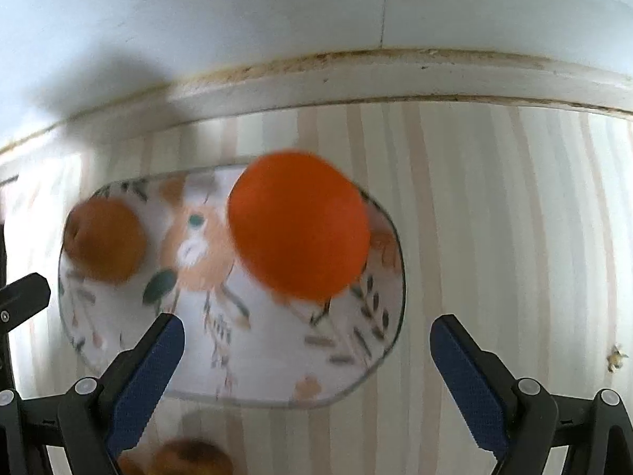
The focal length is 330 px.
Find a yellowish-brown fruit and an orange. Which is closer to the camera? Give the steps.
Yellowish-brown fruit: pixel (103, 233), depth ≈ 19.2 cm
Orange: pixel (297, 219), depth ≈ 15.4 cm
Comparison: 15.4 < 19.2
Answer: orange
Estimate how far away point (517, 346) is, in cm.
19.5
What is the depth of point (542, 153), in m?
0.216
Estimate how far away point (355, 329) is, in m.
0.202
